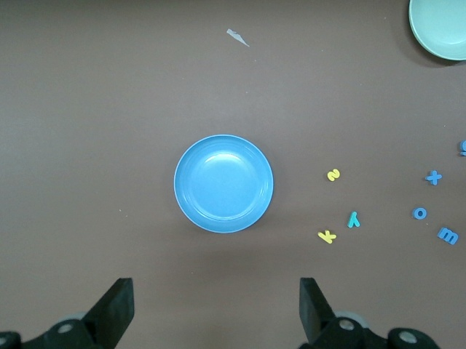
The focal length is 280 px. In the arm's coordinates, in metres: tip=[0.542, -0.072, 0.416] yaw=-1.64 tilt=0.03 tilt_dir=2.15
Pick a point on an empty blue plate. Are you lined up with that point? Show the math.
Empty blue plate: at (223, 183)
Spot straight below the gripper: (235, 186)
Error right in the picture ≈ -0.024 m
Error up in the picture ≈ 0.005 m
Picture right, in the arm's axes = (cos(yaw), sin(yaw)) = (cos(-1.64), sin(-1.64)) = (-0.069, -0.998)
Picture up, in the arm's axes = (-sin(yaw), cos(yaw)) = (0.998, -0.069)
Move = error right * picture right + error up * picture up = -0.024 * (-0.069, -0.998) + 0.005 * (0.998, -0.069) = (0.007, 0.024) m
Target = tip + move = (0.542, -0.072) + (0.007, 0.024) = (0.549, -0.048) m
Distance to move = sqrt(0.007^2 + 0.024^2) = 0.025 m
Lined up (within 0.02 m)? 0.025 >= 0.02, so no
